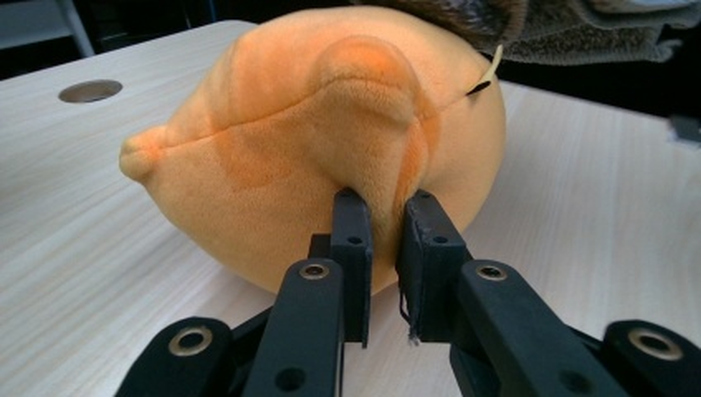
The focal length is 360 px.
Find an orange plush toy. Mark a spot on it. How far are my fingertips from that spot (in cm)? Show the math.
Where the fingertips would meet: pixel (381, 222), depth ≈ 11.4 cm
Orange plush toy: pixel (314, 141), depth ≈ 9.5 cm
Forward = object depth - fingertip depth = 9.5 - 11.4 = -1.9 cm
Right of the fingertips ≈ -1.9 cm
Down from the fingertips ≈ -2.2 cm
Straight-line distance = sqrt(forward^2 + right^2 + down^2) = sqrt((-1.9)^2 + (-1.9)^2 + (-2.2)^2) = 3.5 cm
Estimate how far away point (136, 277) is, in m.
0.17
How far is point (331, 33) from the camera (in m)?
0.12
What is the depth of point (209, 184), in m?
0.13
